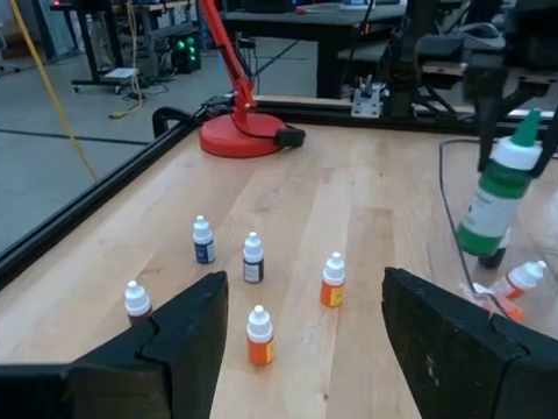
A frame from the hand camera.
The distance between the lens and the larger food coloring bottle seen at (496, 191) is 28.8 cm.
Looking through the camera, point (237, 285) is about 33.4 cm away.
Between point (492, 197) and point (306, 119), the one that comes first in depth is point (492, 197).
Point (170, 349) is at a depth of 6.1 cm.
